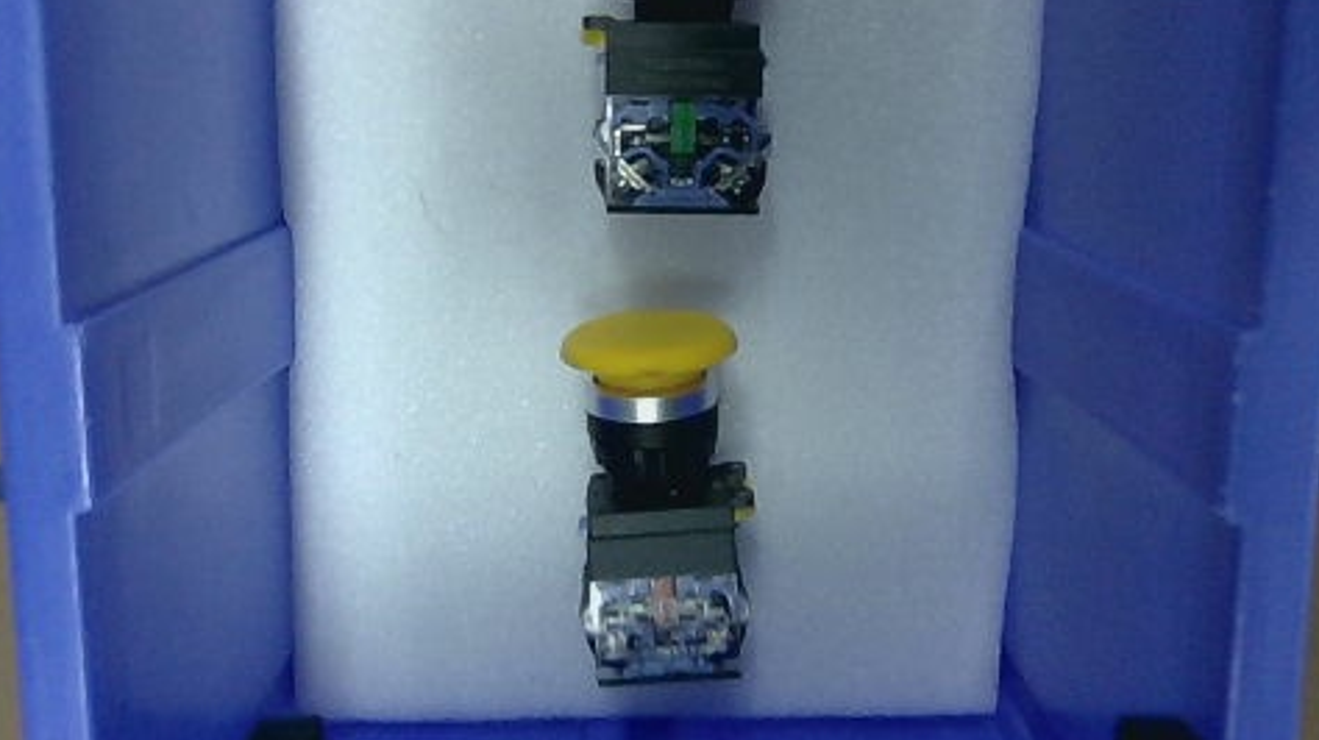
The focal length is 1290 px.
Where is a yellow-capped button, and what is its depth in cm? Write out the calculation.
Location: (658, 351)
Edges: (563, 351), (733, 351)
Span in pixels = 733 - 563 = 170 px
True span ≈ 3.8 cm
Depth = focal length × true span / span in pixels = 1290 × 3.8 / 170 = 28.8 cm
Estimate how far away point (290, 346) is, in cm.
30.4
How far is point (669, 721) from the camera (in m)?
0.319
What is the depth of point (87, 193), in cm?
20.6
